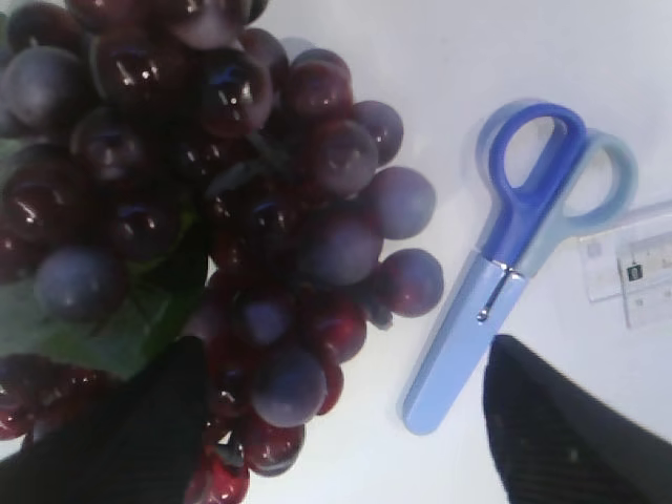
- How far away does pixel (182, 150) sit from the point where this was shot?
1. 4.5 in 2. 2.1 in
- 1. 4.5 in
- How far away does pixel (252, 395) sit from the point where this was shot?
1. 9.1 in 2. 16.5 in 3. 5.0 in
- 3. 5.0 in
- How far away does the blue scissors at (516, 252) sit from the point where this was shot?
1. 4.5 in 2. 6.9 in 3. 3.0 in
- 2. 6.9 in
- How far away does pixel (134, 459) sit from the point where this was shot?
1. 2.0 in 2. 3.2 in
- 2. 3.2 in
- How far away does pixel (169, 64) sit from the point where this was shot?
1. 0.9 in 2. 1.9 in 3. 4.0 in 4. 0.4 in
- 3. 4.0 in
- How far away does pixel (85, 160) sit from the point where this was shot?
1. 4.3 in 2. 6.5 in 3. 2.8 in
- 1. 4.3 in
